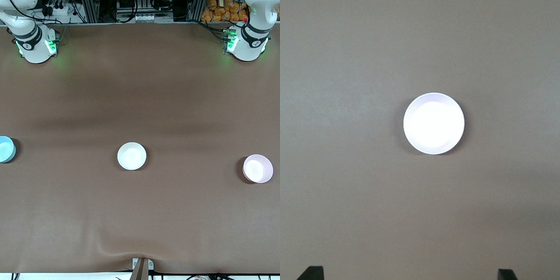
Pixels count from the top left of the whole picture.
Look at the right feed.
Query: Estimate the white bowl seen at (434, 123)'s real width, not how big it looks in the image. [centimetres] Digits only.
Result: 12.4
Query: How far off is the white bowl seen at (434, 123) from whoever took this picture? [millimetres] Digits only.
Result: 618
